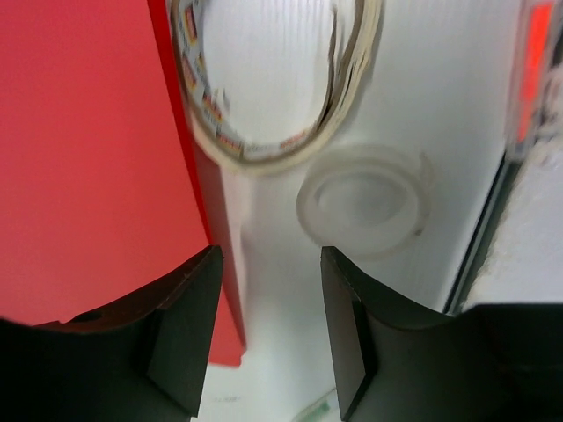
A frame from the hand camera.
> Compared to 10 cm, is the tape roll at (364, 193) wider? Answer in JSON.
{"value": false}
